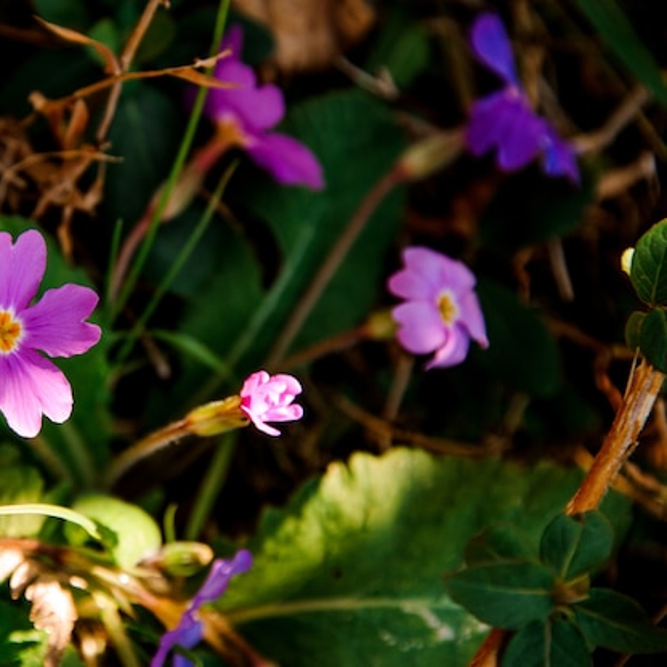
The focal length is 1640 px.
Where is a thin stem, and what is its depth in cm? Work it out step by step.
Location: (210, 486)
Edge pixels: (189, 539), (233, 433)
Span in the image = √((233 - 189)² + (539 - 433)²) = 115 px
Actual span ≈ 1.9 cm
Depth = focal length × actual span / span in the image = 1640 × 1.9 / 115 = 27.1 cm
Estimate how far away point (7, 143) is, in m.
0.266
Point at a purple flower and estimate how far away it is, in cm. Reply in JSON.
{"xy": [2, 331], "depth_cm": 22.8}
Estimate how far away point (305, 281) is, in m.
0.297
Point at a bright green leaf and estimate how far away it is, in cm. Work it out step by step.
Location: (504, 592)
Edge pixels: (448, 589), (550, 595)
Span in the image = √((550 - 448)² + (595 - 589)²) = 102 px
Actual span ≈ 1.4 cm
Depth = focal length × actual span / span in the image = 1640 × 1.4 / 102 = 22.5 cm
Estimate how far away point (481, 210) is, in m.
0.308
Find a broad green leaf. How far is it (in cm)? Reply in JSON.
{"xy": [79, 367], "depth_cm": 25.9}
